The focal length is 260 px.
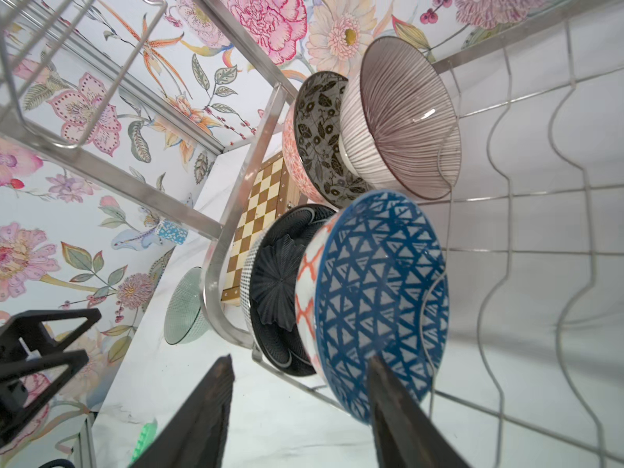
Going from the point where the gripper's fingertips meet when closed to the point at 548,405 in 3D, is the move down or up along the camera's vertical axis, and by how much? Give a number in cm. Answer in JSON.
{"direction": "down", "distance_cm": 5.1}

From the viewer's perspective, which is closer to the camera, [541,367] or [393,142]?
[541,367]

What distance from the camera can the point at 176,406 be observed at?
0.415 metres

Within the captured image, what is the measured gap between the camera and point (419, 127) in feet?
0.768

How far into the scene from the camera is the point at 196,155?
0.788m

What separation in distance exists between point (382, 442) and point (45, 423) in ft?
2.909

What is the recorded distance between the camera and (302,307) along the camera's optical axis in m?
0.129

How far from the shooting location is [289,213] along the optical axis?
0.182 metres

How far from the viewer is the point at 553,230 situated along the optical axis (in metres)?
0.202

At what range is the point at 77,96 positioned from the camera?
0.577 meters

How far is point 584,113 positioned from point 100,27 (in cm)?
80.0

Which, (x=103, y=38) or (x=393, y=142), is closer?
(x=393, y=142)

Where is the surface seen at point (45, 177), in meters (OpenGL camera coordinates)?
(-0.609, 0.120, -0.550)

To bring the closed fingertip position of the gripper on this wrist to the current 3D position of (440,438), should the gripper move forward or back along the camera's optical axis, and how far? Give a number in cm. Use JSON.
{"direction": "back", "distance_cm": 3.3}

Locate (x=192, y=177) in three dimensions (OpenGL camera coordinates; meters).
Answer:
(-0.375, 0.166, -0.782)

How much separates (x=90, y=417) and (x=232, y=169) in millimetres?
678

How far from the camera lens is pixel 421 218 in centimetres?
17.5

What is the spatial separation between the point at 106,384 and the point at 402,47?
0.914 metres

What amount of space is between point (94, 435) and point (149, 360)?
21.7cm

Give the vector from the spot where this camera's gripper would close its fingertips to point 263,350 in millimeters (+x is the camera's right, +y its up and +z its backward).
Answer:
(-23, -21, -67)

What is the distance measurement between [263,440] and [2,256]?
0.665 meters

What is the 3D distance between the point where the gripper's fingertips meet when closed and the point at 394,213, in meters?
0.114

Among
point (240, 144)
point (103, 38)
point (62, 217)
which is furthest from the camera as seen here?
point (240, 144)

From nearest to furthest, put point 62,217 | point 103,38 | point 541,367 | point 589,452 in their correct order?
point 589,452, point 541,367, point 103,38, point 62,217

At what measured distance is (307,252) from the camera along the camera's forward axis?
144mm

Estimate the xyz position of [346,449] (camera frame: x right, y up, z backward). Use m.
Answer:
(0.028, -0.172, -0.234)

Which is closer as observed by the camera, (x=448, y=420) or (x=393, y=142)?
(x=448, y=420)
